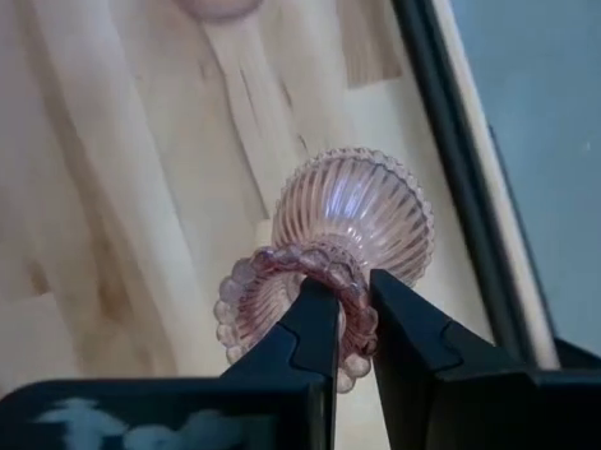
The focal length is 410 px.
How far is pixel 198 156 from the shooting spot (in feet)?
0.912

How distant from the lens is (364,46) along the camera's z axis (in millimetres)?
288

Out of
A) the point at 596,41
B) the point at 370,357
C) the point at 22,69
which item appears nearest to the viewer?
the point at 370,357

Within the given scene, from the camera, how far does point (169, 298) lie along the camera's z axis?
0.276 m

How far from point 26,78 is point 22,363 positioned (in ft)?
0.594

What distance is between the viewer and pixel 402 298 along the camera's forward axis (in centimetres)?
8.5

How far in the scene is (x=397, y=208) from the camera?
0.429 ft

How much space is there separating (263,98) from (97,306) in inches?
6.86

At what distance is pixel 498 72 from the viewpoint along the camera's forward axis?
1226mm

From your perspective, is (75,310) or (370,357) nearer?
(370,357)

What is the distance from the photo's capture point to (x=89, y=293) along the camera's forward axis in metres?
0.271

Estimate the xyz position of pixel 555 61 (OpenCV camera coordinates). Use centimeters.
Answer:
(80.0, -51.2, 125.0)

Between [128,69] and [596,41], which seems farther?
[596,41]

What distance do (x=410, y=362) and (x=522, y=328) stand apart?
0.254 meters

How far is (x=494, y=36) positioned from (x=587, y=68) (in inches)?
13.13

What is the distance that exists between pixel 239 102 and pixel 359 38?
0.096m

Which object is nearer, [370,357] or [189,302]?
[370,357]

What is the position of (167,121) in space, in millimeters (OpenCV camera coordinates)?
(-87, -68, 276)

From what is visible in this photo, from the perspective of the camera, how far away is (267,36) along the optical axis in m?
0.282

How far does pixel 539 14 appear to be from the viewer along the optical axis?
1.243 meters

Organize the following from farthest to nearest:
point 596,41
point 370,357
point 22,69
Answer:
point 596,41 > point 22,69 > point 370,357

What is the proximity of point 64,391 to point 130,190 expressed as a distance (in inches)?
10.16

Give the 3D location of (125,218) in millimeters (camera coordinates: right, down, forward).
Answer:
(-113, -4, 273)
